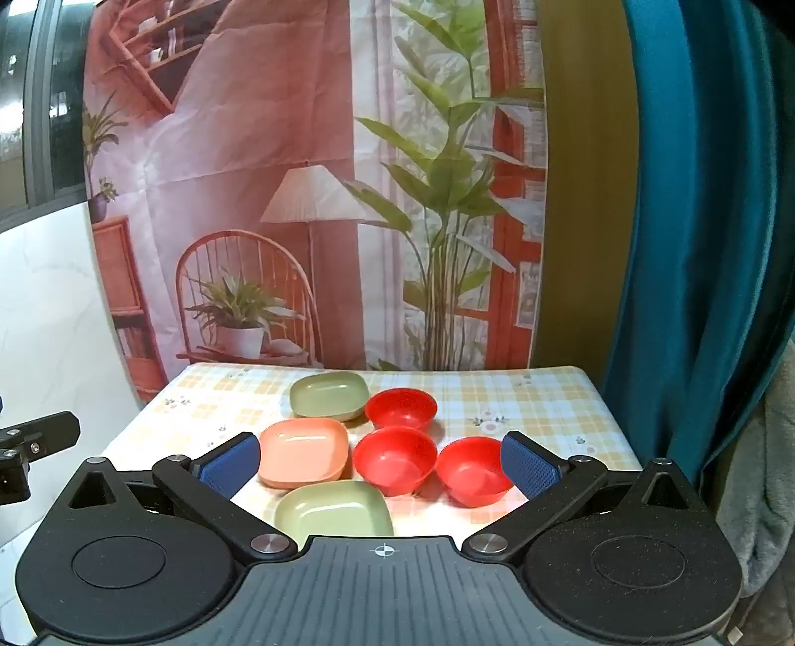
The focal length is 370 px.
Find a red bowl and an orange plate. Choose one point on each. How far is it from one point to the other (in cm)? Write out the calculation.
Red bowl: pixel (393, 458), depth ~ 55.5 cm
Orange plate: pixel (302, 451), depth ~ 58.9 cm
Offset in the image plane ~ 14.9 cm
Depth offset = 58.9 - 55.5 = 3.4 cm
Distance = sqrt(offset in the image plane**2 + depth offset**2) = sqrt(14.9**2 + 3.4**2) = 15.3 cm
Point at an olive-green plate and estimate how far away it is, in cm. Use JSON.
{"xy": [343, 508], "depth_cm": 47.8}
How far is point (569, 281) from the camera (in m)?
0.773
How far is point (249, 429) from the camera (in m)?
0.647
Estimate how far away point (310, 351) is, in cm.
93.8
